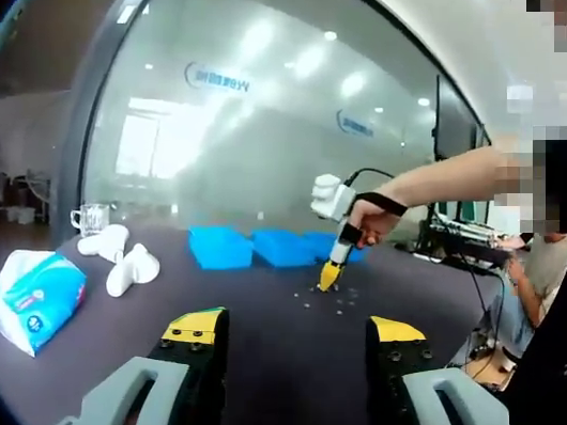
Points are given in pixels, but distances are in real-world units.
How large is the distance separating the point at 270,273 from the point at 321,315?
17.4 cm

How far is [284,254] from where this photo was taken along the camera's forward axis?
0.500 metres

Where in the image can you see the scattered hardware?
[318,286]

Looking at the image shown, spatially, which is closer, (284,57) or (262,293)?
(262,293)

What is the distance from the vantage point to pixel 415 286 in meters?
0.439

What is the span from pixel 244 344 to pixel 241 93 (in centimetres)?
74.8

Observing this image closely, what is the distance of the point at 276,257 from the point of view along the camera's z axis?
49.7cm

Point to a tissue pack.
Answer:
[34, 297]

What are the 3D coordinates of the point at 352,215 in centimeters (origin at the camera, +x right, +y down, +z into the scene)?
(11.1, 0.4, 35.7)

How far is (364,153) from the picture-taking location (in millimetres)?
1009

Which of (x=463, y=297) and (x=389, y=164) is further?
(x=389, y=164)

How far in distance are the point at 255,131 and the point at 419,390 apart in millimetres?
800

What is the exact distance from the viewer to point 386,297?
0.382 meters

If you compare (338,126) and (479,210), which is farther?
(479,210)

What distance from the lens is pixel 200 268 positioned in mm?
423

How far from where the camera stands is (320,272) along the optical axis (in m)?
0.495

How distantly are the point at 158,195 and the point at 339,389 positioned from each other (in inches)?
27.27

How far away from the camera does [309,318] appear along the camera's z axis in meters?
0.293

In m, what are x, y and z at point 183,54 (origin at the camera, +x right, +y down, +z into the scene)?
(-0.351, -0.535, 0.580)
